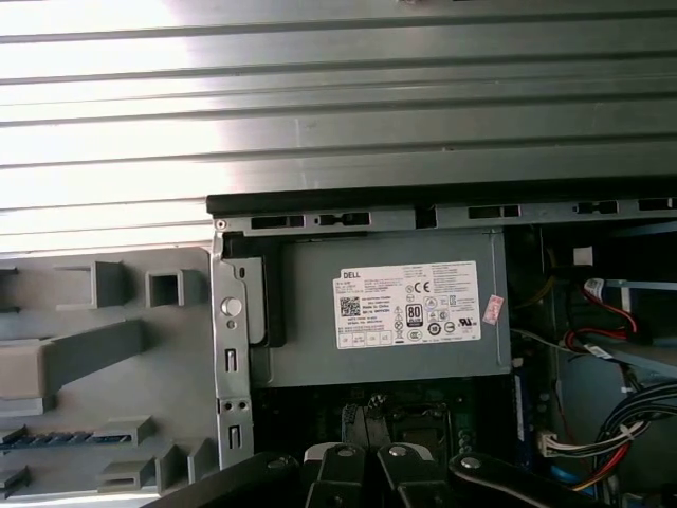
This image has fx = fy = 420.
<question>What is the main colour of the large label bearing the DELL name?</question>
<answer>White</answer>
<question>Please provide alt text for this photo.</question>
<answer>A gripper reaches into an open computer case containing a Dell power supply and bundled wires.</answer>
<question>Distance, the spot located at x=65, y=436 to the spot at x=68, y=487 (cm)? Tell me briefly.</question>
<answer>Close to 4.9 centimetres.</answer>
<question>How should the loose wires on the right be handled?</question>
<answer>Gently, without pulling or snagging them</answer>
